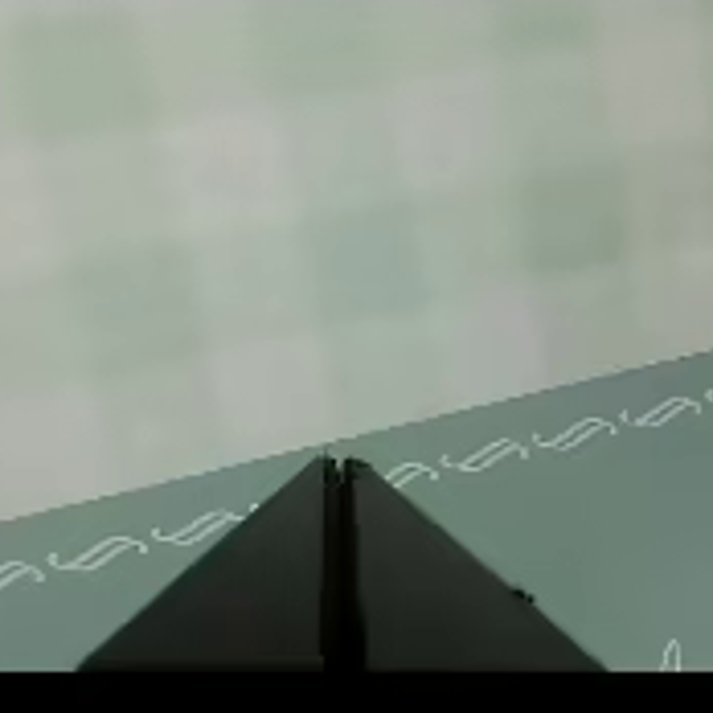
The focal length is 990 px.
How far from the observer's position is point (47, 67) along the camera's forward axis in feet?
1.04

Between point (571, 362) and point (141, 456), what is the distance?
0.16 m

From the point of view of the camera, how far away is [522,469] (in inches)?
14.23

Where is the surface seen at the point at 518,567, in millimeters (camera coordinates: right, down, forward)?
(60, 78, 364)

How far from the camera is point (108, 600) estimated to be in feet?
1.11

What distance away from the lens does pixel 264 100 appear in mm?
330

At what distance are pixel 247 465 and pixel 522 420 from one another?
0.10 m

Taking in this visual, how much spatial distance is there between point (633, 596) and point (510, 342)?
0.11 metres

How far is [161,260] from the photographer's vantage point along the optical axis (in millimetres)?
330

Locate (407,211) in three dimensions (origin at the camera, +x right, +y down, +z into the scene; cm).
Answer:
(1.8, -5.1, 34.4)

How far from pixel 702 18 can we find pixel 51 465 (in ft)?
0.92

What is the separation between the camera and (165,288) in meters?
0.33

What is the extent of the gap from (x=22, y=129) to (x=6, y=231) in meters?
0.03

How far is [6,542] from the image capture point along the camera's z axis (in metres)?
0.33

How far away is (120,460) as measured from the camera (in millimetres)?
334

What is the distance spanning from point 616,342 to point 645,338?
1.1 centimetres

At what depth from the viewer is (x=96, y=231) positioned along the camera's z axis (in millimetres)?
325

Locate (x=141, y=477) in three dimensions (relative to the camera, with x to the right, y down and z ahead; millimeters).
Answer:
(-73, 41, 336)
